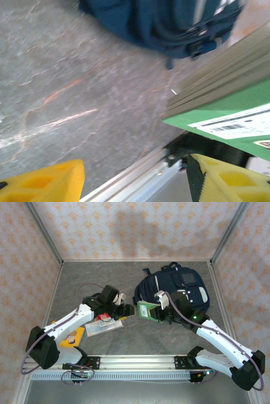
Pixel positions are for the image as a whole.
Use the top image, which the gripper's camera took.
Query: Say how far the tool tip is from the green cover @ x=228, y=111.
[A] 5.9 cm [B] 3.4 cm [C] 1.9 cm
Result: A
